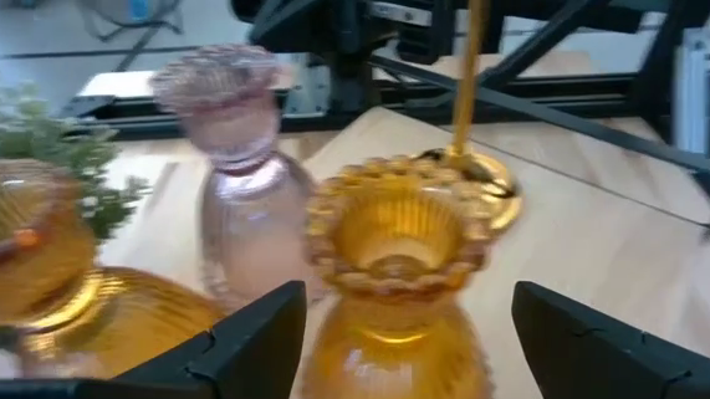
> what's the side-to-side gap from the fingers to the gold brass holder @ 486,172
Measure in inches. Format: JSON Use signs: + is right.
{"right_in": 2}
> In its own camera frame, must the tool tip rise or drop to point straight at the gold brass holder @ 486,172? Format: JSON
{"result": "up"}
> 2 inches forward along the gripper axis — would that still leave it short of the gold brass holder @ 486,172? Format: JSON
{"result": true}
